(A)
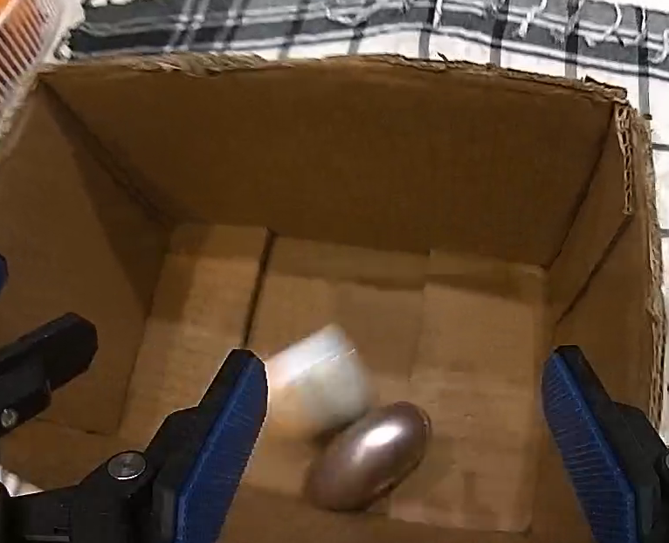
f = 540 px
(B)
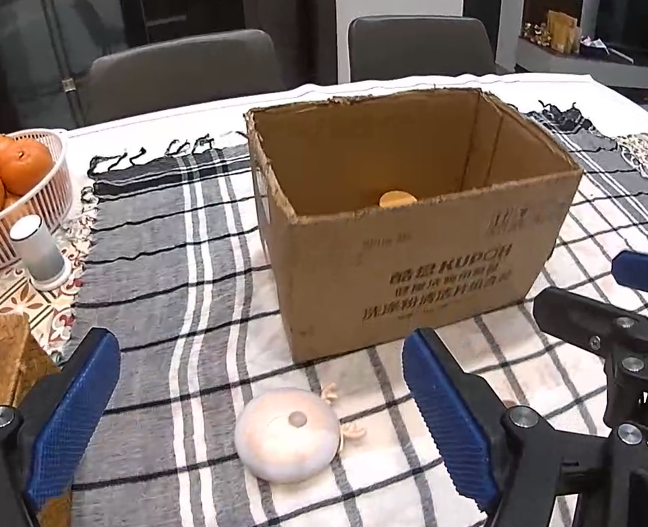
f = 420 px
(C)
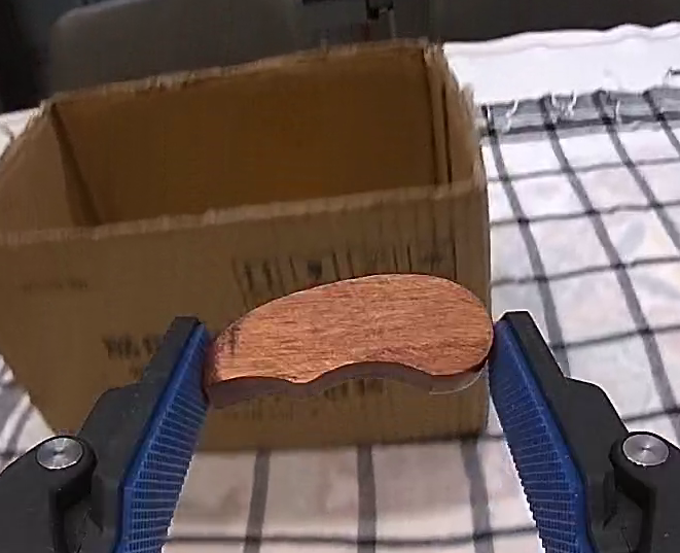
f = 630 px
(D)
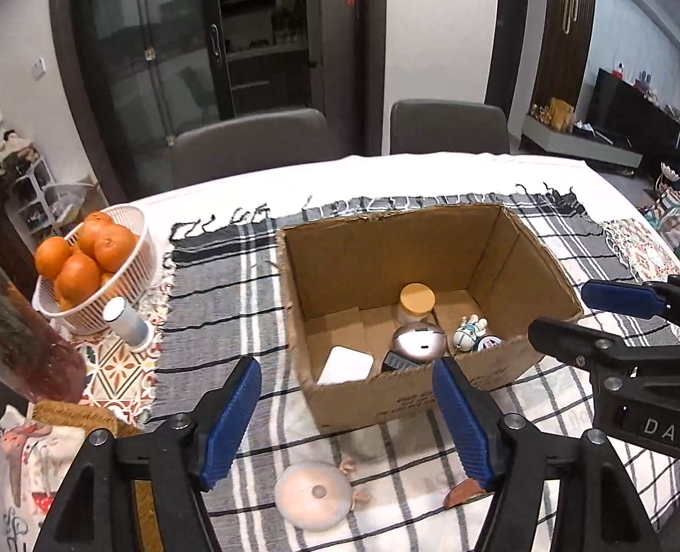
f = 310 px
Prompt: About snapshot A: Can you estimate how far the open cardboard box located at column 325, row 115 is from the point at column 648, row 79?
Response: ~253 mm

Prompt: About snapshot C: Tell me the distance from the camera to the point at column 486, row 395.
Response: ~288 mm

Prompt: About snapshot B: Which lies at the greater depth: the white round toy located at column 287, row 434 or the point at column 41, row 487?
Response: the white round toy located at column 287, row 434

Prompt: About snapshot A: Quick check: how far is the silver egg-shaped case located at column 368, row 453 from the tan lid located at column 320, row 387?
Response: ~37 mm

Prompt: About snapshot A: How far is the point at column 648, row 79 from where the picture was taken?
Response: ~300 mm

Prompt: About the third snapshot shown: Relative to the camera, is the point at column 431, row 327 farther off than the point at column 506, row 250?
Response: nope

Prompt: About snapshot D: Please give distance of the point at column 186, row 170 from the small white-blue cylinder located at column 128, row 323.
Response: ~430 mm

